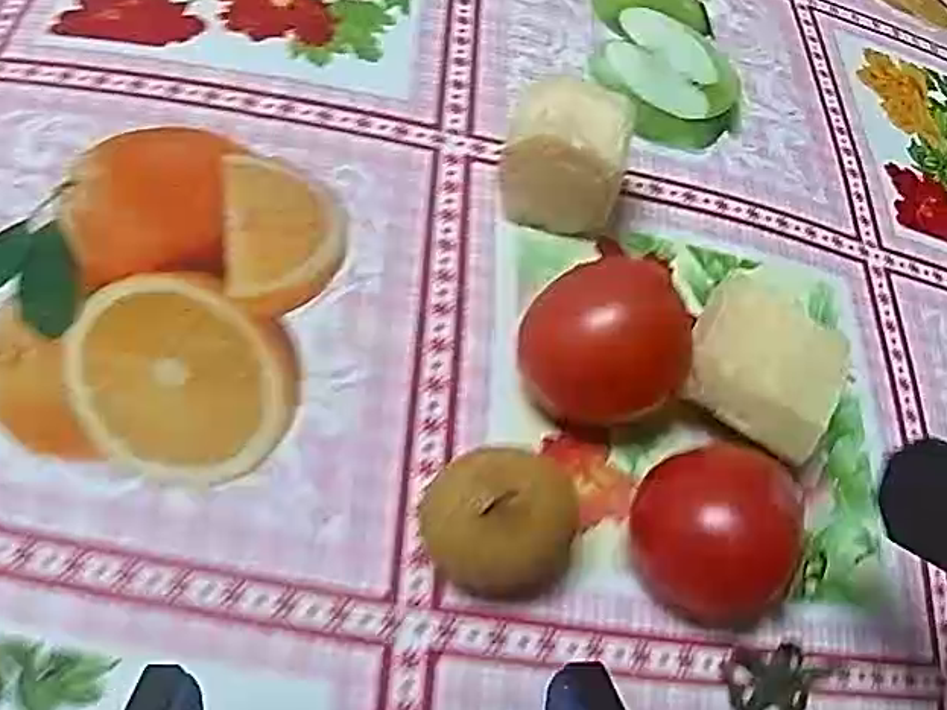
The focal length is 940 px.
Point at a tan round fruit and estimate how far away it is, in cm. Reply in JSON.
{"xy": [497, 514], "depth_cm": 15.3}
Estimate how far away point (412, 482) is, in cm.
17.8
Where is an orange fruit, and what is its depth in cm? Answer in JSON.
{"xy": [286, 233], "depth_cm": 20.0}
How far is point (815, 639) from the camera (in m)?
0.175
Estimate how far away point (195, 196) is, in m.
0.201
